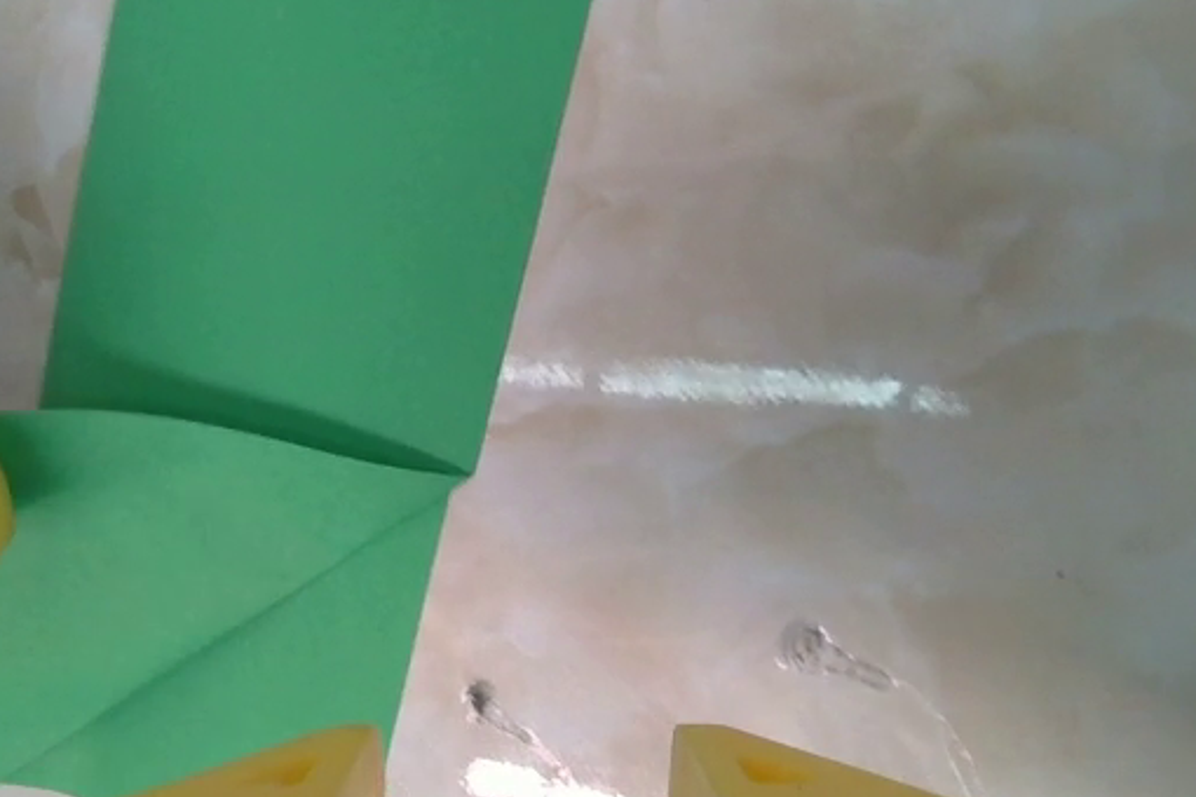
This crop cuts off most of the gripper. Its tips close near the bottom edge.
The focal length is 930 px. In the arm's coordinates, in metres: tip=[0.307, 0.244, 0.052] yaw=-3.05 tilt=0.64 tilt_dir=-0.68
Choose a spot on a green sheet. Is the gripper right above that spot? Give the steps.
Green sheet: at (343, 48)
Where the gripper would land: (671, 661)
Gap right in the image ≈ -0.055 m
Gap up in the image ≈ 0.095 m
Image right, in the arm's axes = (cos(yaw), sin(yaw)) = (cos(-3.05), sin(-3.05)) = (-0.996, -0.091)
Image up, in the arm's axes = (-sin(yaw), cos(yaw)) = (0.091, -0.996)
Move = gap right * image right + gap up * image up = -0.055 * (-0.996, -0.091) + 0.095 * (0.091, -0.996) = (0.063, -0.090) m
New position = tip + move = (0.307, 0.244) + (0.063, -0.090) = (0.370, 0.154) m
Distance to move = sqrt(0.063^2 + (-0.090)^2) = 0.110 m
Lined up (within 0.02 m)? 0.110 >= 0.02, so no
